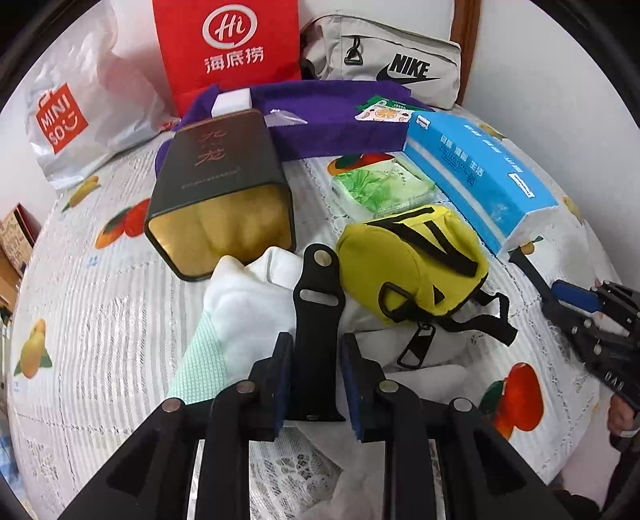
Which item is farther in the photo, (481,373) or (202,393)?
(481,373)

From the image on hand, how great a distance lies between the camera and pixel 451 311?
10.8cm

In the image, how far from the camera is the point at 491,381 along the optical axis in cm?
11.2

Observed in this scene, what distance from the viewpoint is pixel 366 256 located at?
0.116 meters

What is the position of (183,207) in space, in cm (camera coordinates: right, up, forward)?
(-6.3, 3.3, 10.1)

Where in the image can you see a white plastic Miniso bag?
(76, 116)

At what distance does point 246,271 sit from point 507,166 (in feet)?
0.702

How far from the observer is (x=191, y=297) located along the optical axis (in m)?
0.142

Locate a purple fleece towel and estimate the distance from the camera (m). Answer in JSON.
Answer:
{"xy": [331, 116], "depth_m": 0.280}

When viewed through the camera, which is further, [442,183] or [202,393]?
[442,183]

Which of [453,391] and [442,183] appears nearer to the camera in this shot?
[453,391]

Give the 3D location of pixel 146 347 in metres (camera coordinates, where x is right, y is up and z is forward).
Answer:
(-0.106, -0.043, 0.122)

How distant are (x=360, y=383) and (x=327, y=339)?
3.5 centimetres

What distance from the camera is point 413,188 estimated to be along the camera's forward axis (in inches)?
6.42

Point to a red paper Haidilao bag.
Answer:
(230, 48)

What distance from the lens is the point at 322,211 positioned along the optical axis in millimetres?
184

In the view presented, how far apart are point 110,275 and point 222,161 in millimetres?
137

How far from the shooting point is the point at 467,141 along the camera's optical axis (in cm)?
15.9

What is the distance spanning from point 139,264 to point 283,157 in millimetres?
160

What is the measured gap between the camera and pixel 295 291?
11.9cm

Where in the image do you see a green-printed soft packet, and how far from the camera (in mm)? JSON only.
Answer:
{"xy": [380, 187], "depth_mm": 161}
